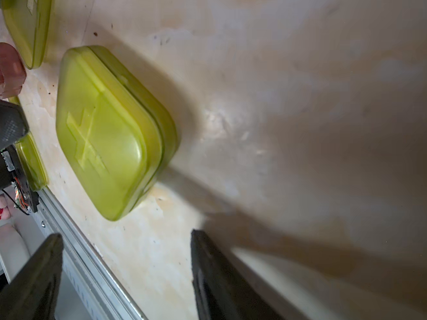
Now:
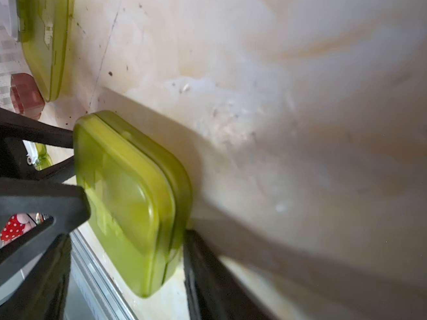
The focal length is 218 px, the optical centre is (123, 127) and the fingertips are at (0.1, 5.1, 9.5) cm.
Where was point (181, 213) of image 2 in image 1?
[165, 157]
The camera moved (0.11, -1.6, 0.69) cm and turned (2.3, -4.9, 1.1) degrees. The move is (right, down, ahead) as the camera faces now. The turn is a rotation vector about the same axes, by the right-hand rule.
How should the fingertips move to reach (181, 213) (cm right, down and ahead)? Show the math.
Same point in image 1: (165, 157)
Lens distortion: small, but non-square pixels can throw off triangulation
Estimated depth ≈ 8.3 cm
Right of the camera ≈ 2.2 cm
Down from the camera ≈ 3.1 cm
Offset = (right, down, depth) − fingertips = (2.2, 3.1, 8.3) − (0.1, 5.1, 9.5) = (2.1, -2.0, -1.2) cm
Between the fingers? no
